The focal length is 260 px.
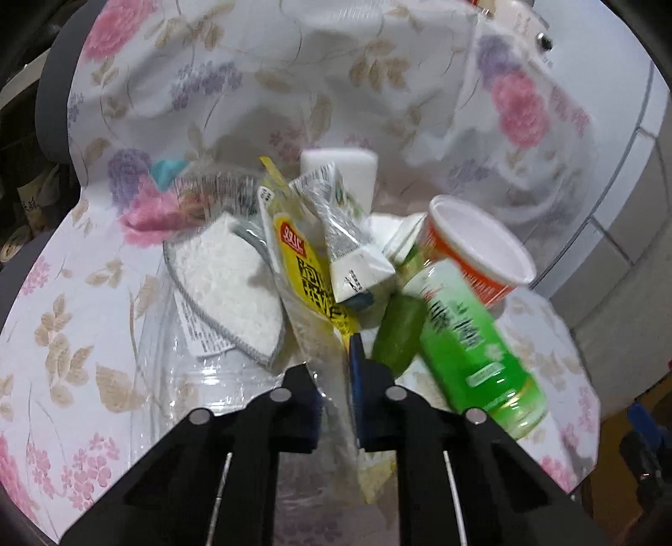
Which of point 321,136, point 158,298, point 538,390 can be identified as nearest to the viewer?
point 538,390

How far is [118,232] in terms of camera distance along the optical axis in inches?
8.47

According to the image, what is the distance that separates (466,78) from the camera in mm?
186

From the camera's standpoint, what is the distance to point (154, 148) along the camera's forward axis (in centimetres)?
19.0

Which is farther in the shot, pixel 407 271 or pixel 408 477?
pixel 407 271

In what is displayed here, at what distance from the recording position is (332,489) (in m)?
0.12

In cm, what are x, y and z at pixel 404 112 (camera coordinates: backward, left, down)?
(-20.8, -6.8, -16.8)

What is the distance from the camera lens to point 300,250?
15.4 cm

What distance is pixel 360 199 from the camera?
243 mm

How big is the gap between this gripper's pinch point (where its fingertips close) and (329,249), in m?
0.06

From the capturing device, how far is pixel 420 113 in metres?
0.21

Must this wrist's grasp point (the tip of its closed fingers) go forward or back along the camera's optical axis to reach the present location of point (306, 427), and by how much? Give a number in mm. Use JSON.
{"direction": "back", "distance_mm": 62}

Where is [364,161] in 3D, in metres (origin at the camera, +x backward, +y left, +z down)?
(-0.224, -0.028, -0.116)

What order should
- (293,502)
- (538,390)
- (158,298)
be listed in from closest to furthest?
(293,502) → (538,390) → (158,298)

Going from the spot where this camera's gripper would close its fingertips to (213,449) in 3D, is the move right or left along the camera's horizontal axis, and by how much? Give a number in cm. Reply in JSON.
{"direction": "left", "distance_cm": 3.4}

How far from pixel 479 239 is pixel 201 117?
344 mm

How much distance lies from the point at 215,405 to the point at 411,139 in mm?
286

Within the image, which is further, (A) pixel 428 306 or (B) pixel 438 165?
(B) pixel 438 165

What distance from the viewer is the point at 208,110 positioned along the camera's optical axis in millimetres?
173

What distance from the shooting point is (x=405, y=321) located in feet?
0.57

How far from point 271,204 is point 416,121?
0.18 meters

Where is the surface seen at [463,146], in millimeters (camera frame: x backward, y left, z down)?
(-236, -144, -154)

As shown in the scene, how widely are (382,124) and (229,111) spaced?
144 millimetres

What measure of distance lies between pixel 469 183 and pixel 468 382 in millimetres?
237

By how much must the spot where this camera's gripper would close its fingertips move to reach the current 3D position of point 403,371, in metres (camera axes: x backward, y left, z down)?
(-0.045, -0.050, 0.028)

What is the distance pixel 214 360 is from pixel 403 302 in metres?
0.14

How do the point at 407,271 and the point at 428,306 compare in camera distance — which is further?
the point at 407,271
